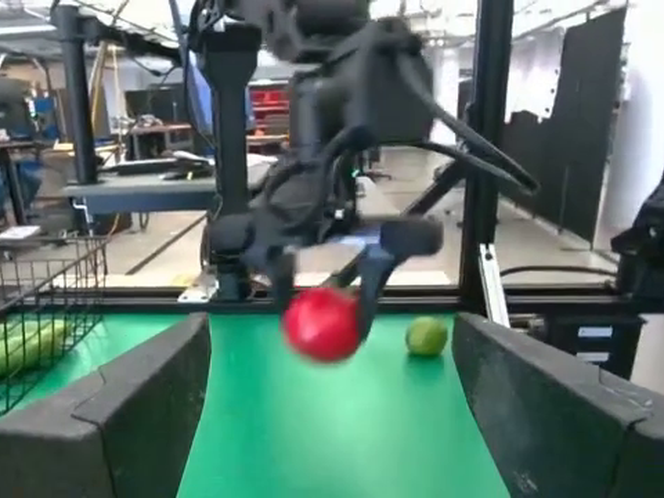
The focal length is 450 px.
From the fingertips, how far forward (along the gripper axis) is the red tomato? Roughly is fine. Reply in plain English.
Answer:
23 centimetres ahead.
